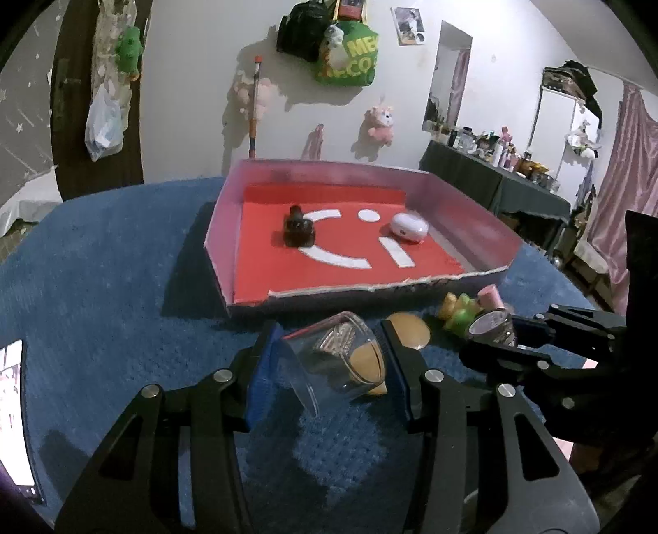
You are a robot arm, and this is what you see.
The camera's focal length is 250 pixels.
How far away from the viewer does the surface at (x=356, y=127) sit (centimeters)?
The depth is 137.0 centimeters.
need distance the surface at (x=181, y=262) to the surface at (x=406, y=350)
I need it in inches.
Around 9.0 inches, point to point.
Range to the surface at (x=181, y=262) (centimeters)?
Somewhere near 23.0 centimeters.
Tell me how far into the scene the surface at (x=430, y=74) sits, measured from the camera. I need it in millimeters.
About 1213 millimeters from the camera.
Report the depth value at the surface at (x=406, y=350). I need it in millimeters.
92 millimeters, roughly.
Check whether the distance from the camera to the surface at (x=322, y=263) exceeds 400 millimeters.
No
